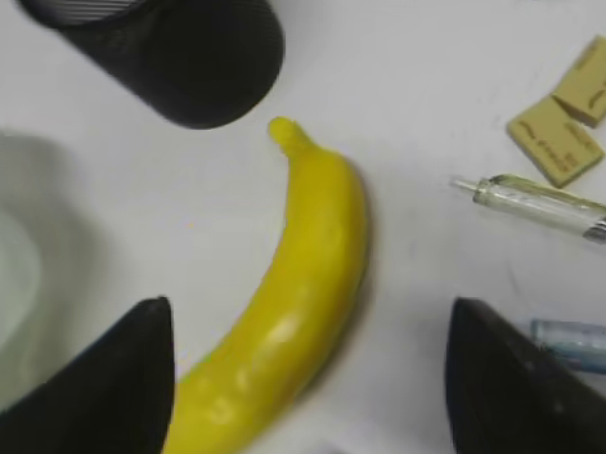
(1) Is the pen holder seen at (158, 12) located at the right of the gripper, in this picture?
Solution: No
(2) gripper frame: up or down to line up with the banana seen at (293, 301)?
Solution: Down
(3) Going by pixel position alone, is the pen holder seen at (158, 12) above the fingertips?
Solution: Yes
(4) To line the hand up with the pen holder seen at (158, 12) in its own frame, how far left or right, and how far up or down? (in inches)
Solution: 2.1 inches left, 1.9 inches up
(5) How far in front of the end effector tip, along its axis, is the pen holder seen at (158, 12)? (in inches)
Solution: Approx. 5.5 inches
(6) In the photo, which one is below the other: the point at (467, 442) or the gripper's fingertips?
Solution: The point at (467, 442)
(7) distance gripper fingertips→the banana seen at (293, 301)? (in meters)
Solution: Approx. 0.128 meters
